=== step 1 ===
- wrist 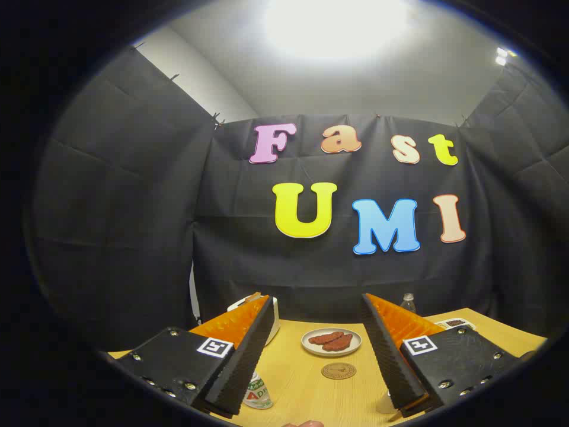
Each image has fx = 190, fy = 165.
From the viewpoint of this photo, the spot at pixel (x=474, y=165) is 0.668 metres away.
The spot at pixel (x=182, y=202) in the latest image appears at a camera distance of 0.994 metres.
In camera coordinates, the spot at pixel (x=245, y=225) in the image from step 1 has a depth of 0.987 metres.
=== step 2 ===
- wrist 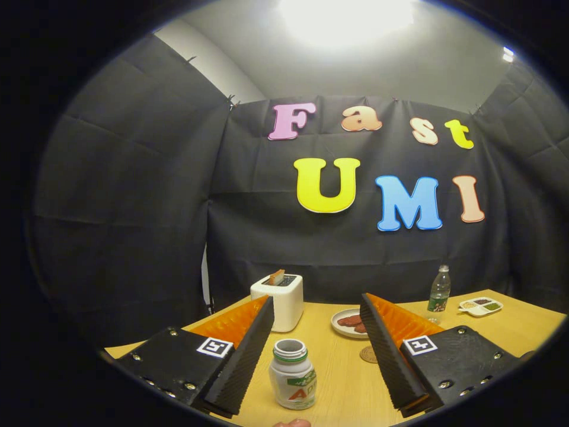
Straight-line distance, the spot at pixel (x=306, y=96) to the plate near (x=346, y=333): 1.438 metres.
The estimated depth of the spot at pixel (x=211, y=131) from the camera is 1.049 metres.
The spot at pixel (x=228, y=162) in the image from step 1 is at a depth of 1.129 metres.
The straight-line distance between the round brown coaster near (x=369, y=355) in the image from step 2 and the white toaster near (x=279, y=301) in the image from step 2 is 0.285 metres.
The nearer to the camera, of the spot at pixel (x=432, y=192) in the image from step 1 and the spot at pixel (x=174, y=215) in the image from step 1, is the spot at pixel (x=432, y=192) in the image from step 1.
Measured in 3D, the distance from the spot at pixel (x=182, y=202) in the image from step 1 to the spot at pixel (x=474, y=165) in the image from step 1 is 1.754 metres.
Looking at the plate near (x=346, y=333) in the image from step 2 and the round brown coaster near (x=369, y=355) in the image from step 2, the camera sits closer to the round brown coaster.
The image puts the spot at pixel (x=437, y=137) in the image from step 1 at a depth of 0.833 metres.
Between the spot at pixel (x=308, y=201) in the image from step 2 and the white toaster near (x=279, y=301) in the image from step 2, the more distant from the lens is the spot at pixel (x=308, y=201) in the image from step 2.
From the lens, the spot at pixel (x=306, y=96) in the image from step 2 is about 1.051 metres away.
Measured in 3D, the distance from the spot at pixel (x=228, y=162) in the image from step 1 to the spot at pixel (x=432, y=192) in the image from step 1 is 1.206 metres.
